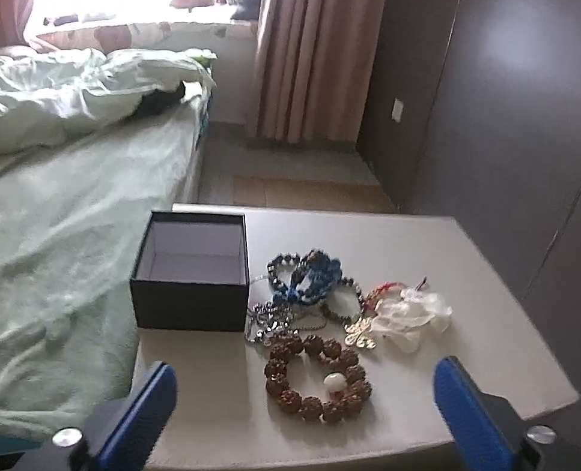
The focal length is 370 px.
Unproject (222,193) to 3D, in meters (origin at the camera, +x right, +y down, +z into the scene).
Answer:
(-0.275, -0.170, 1.463)

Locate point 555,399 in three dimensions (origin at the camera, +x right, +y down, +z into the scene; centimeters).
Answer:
(27.2, 16.5, 28.0)

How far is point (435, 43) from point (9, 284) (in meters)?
1.45

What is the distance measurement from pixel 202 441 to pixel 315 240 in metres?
0.30

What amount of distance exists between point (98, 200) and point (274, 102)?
4.590 ft

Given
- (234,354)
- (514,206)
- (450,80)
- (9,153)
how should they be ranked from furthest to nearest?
(450,80) → (514,206) → (9,153) → (234,354)

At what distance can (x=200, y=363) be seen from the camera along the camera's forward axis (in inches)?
11.80

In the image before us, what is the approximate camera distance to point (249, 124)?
181.6 centimetres

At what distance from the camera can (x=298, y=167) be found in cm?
175.0

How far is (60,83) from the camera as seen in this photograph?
99.3 cm

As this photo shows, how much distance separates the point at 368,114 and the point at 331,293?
5.385 ft

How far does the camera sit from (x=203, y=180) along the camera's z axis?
153.4 centimetres

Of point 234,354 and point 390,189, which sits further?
point 390,189

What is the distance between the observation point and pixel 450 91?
1123 mm

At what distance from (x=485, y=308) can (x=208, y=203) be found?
1.15 metres

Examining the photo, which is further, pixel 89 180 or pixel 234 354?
pixel 89 180

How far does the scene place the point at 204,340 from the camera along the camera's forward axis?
0.32 meters

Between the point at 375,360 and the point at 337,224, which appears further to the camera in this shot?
the point at 337,224

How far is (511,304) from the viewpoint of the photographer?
0.41m

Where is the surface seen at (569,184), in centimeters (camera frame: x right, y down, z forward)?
(61.8, -12.6, 64.9)

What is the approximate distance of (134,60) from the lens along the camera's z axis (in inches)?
33.23

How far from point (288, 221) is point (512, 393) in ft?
1.17

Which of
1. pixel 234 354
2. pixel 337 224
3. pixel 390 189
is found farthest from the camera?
pixel 390 189
